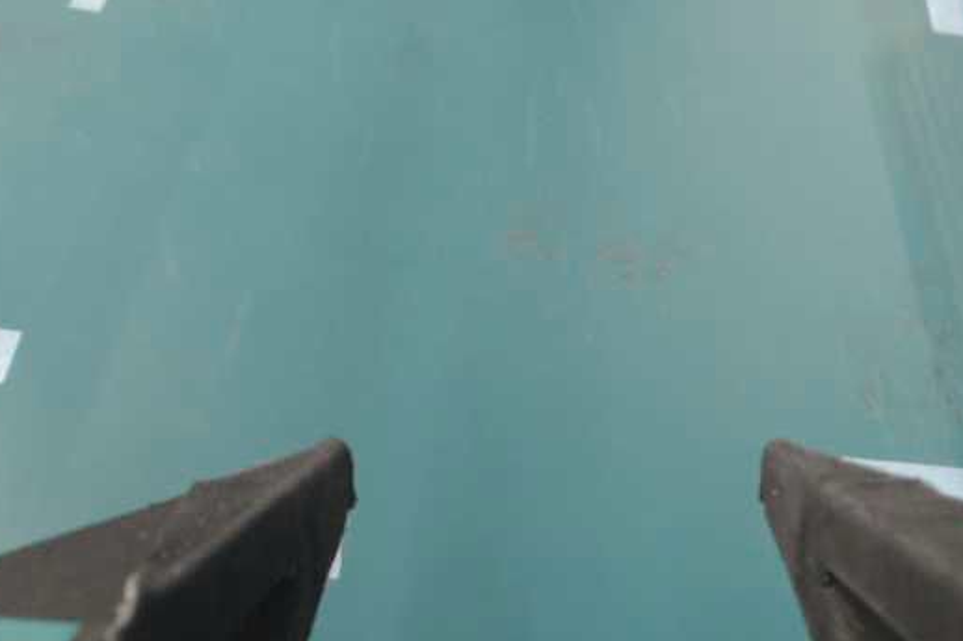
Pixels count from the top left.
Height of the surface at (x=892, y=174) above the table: 0.0 centimeters
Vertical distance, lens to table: 24.9 centimeters
